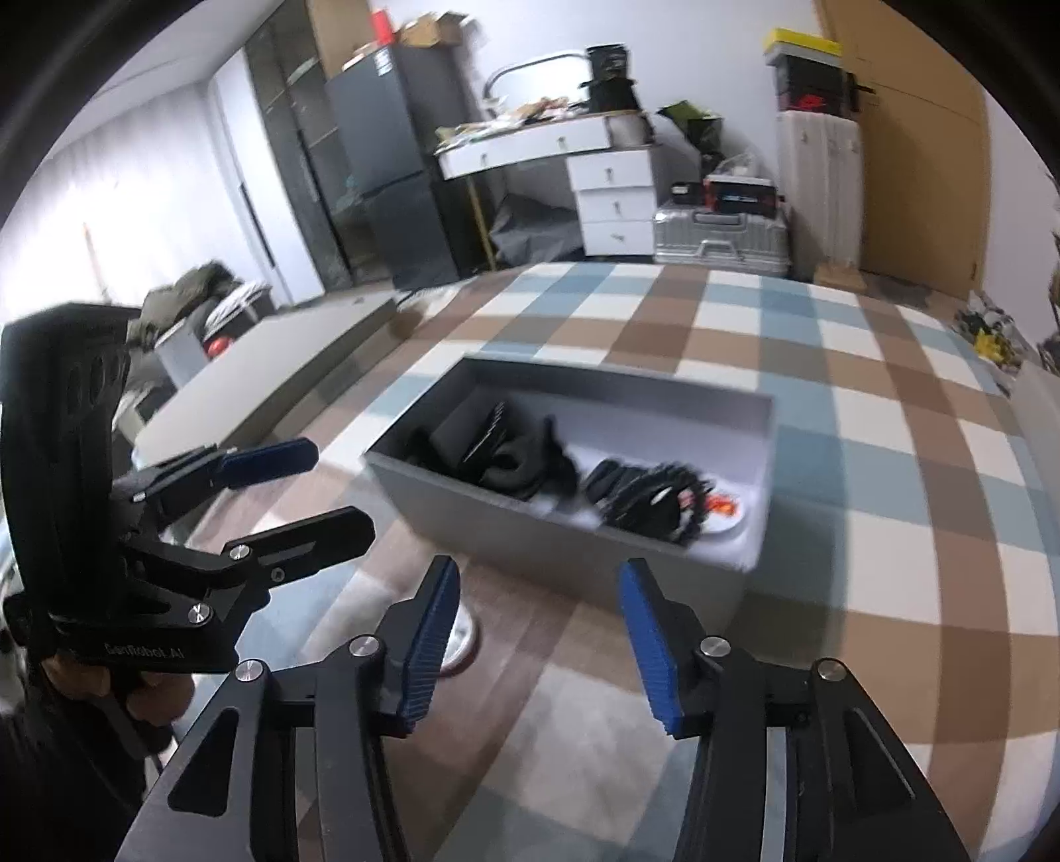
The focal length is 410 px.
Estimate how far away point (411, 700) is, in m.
0.07
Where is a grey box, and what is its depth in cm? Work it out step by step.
Pixel: (642, 417)
Opposite edges: (544, 586), (593, 367)
Size in pixels = sqrt((593 - 544)^2 + (586 - 367)^2) = 224 px
Physical size ≈ 11.5 cm
Depth = focal length * physical size / size in pixels = 410 * 11.5 / 224 = 21.0 cm
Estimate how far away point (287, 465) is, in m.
0.19
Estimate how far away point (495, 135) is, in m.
1.33
